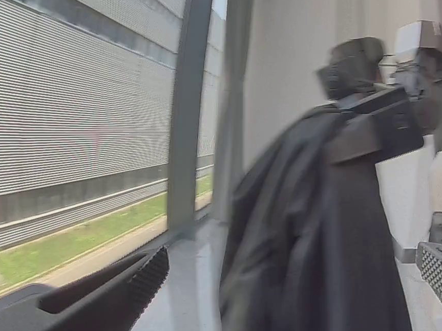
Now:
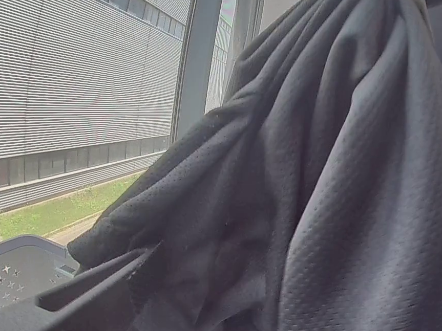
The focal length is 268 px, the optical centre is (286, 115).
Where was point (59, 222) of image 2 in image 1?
[58, 258]
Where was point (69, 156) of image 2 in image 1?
[66, 191]
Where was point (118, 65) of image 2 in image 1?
[110, 97]
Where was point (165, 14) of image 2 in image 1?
[155, 44]
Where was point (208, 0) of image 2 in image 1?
[196, 28]
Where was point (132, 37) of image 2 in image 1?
[123, 68]
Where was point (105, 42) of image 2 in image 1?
[97, 76]
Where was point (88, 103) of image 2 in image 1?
[83, 136]
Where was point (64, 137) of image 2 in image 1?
[60, 171]
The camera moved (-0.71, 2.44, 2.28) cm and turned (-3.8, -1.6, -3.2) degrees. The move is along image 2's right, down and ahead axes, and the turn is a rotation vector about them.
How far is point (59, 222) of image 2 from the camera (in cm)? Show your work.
Same point in image 1: (58, 258)
Lens distortion: too large to triangulate
Depth ≈ 67.3 cm
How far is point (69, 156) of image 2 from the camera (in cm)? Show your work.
Same point in image 1: (66, 191)
Lens distortion: too large to triangulate
Depth ≈ 73.1 cm
